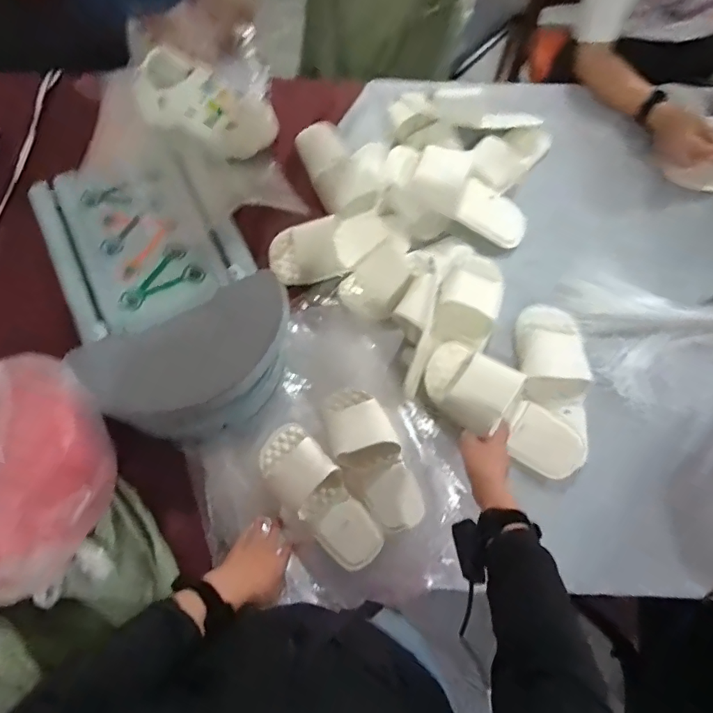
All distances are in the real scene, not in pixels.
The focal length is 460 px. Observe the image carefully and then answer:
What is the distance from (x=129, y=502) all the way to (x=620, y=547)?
0.738 m

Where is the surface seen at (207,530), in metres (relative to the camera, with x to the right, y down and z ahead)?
(-0.225, 0.262, 0.670)

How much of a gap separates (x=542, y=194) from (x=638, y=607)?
843 millimetres

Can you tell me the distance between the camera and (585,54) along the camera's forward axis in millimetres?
923

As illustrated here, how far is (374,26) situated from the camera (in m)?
1.185

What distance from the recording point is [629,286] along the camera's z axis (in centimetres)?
95.1

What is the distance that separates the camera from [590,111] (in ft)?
3.083

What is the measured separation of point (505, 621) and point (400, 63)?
4.058 feet

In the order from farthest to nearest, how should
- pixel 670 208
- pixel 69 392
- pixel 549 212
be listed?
pixel 549 212 → pixel 670 208 → pixel 69 392

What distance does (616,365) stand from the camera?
0.758m

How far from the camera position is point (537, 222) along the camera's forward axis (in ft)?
3.389

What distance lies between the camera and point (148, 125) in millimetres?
821

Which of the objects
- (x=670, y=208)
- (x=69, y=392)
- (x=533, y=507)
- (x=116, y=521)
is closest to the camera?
(x=69, y=392)

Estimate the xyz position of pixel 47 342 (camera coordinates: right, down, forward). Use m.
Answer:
(-0.559, -0.025, 0.813)

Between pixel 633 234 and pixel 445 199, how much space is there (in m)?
0.408

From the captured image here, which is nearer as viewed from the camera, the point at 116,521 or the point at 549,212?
the point at 116,521

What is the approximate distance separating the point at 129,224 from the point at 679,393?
36.06 inches

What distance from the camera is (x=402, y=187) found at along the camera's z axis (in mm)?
838

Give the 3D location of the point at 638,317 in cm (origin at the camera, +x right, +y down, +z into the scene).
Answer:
(47.2, -6.3, 80.6)

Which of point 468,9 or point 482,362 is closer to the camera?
point 482,362

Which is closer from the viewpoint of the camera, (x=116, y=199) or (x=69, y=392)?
(x=69, y=392)

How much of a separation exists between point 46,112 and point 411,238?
29.25 inches

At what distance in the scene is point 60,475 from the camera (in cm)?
52.1
